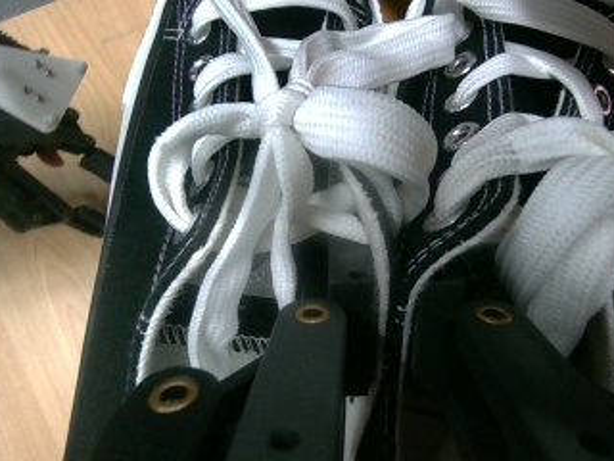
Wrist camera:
(1) Is the surface at x=160, y=339 more in the foreground than the surface at x=444, y=375? True or false?
Solution: False
(2) Is the surface at x=444, y=62 more in the foreground than the surface at x=75, y=200? True or false?
Solution: True
(3) Is the surface at x=187, y=64 more in the foreground than the surface at x=413, y=158? True or false?
Solution: False
(4) How far is the surface at x=413, y=158 from the surface at x=160, y=339? Roughly is fine.
Solution: Somewhere around 7 cm.
(5) I want to know how far the surface at x=210, y=41 is from the camera. Roughly is fine.
Solution: The depth is 13 cm.
